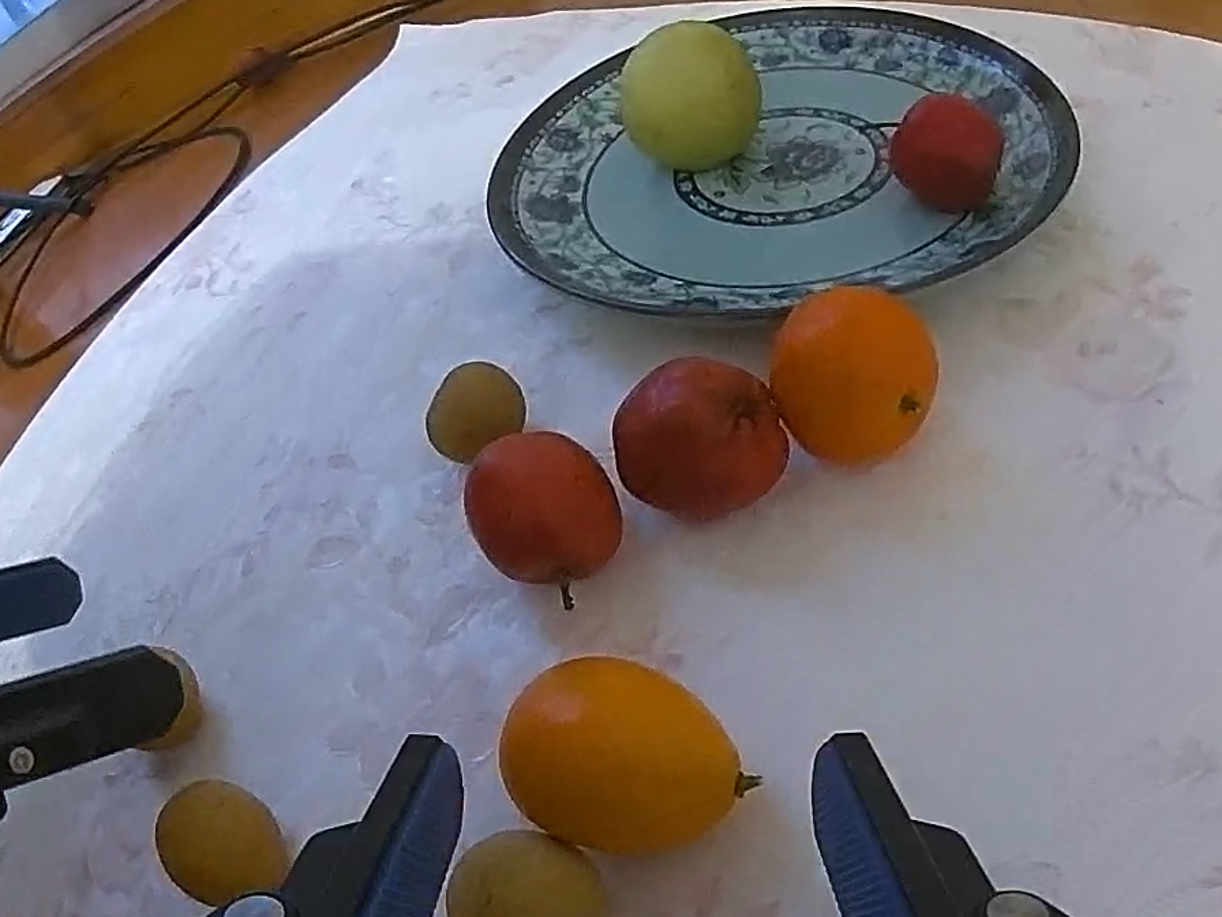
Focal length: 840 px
**Width of the small red fruit at pixel (703,442) please. [inches] Answer in a sentence.**
The true width of the small red fruit at pixel (703,442) is 1.3 in.

**width of the orange fruit at pixel (854,374) (inches)? Answer in a sentence.**
The true width of the orange fruit at pixel (854,374) is 1.3 in.

**Distance of the green apple at pixel (688,79) from the lens (inches)? Answer in a sentence.**
The range from the camera to the green apple at pixel (688,79) is 8.4 in.

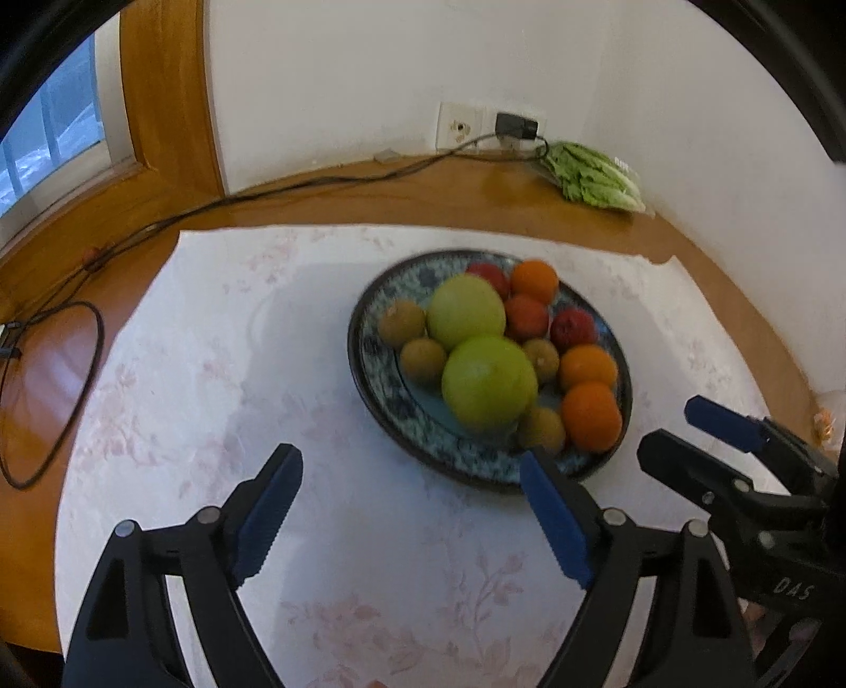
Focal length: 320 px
**Distance of the brownish-yellow fruit at pixel (403,321) from the lens (inches)? Answer in a sentence.**
The range from the camera to the brownish-yellow fruit at pixel (403,321) is 6.6 in.

